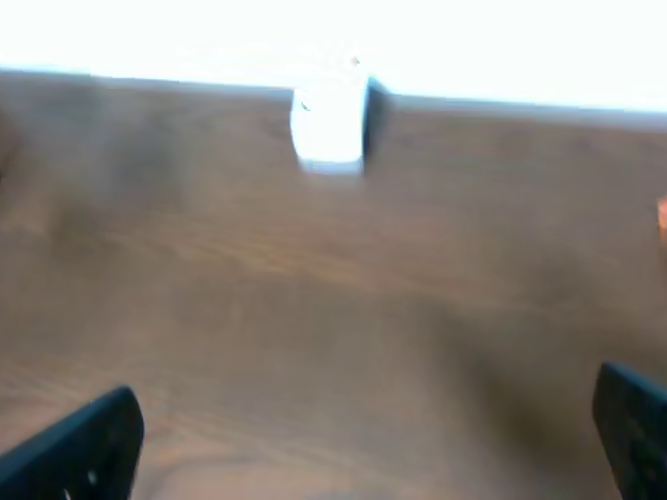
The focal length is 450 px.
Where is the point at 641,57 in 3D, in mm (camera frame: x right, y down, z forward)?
(379, -237, 533)

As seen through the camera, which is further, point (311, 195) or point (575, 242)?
point (311, 195)

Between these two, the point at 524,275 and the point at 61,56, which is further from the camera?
the point at 61,56

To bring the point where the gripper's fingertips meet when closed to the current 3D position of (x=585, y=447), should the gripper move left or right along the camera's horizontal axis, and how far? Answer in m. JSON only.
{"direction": "right", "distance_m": 0.191}

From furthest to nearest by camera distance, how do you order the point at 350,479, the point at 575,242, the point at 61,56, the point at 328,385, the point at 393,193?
1. the point at 61,56
2. the point at 393,193
3. the point at 575,242
4. the point at 328,385
5. the point at 350,479

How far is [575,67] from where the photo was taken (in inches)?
22.20

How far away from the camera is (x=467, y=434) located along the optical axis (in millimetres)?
359

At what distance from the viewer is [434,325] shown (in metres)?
0.418

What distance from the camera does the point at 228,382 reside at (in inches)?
16.48

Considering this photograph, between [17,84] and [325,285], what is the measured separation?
0.732 meters

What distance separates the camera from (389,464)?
0.356m

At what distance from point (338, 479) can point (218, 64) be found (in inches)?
24.66

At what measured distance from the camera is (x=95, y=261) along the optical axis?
0.533 meters

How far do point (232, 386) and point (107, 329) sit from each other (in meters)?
0.159

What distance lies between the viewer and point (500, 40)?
565 millimetres

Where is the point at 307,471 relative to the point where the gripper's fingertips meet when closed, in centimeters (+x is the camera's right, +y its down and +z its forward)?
(-2.4, 14.4, 26.8)

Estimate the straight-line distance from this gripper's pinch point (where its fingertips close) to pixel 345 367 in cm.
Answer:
32.3

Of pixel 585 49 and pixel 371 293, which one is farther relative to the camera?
pixel 585 49

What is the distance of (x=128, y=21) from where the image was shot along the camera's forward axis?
2.300 feet

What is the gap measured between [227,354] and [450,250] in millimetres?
247

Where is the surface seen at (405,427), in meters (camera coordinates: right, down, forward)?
(0.059, 0.146, 0.370)

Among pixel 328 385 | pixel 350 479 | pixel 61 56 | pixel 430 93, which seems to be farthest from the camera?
pixel 61 56

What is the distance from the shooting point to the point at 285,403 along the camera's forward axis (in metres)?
0.398

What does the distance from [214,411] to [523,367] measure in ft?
0.897

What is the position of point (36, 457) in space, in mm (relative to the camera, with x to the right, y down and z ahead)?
(-43, 30, 67)

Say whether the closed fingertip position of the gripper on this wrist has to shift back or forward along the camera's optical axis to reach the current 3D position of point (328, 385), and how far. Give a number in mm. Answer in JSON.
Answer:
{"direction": "forward", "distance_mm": 307}

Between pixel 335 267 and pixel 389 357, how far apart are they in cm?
11.5
